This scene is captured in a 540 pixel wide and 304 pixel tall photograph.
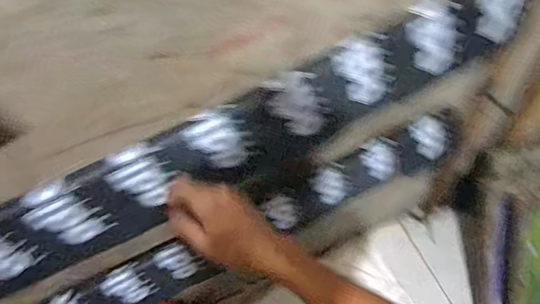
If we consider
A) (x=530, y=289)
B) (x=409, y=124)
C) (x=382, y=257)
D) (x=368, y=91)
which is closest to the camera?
(x=368, y=91)

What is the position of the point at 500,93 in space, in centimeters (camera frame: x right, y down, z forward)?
(55.7, -14.1, 102.7)

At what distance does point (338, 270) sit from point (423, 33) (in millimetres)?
978

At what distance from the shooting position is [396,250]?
148.9 centimetres

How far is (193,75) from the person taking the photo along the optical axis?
0.697 meters

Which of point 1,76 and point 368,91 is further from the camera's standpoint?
point 368,91

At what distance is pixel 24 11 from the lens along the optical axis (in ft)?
1.699

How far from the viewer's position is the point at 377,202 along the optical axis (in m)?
1.523

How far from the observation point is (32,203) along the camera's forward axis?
0.617m

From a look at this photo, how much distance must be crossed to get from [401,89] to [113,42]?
1.489 ft

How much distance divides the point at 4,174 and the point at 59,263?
0.164m

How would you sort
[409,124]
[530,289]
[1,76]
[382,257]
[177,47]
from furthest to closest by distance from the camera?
[382,257] → [530,289] → [409,124] → [177,47] → [1,76]

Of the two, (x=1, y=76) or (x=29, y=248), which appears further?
(x=29, y=248)

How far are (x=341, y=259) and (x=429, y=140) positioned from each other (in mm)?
636

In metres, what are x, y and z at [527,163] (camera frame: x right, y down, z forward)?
(0.696, 0.029, 1.134)

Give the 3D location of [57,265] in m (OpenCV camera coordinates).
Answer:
(-0.336, 0.181, 0.717)

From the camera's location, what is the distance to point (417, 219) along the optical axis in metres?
1.553

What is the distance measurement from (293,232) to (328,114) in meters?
0.362

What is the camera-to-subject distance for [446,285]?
1.452 metres

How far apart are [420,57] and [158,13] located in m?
0.405

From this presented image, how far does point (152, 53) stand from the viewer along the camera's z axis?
2.101 ft

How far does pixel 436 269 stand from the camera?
147.6 centimetres

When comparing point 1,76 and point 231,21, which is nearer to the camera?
point 1,76
